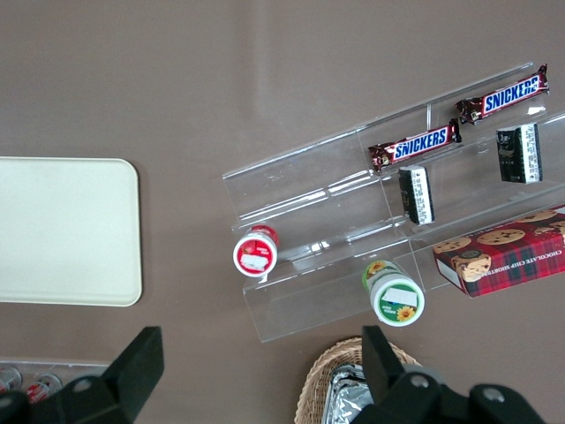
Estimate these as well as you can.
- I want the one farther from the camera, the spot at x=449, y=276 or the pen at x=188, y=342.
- Pen not visible.
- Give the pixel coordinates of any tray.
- x=62, y=229
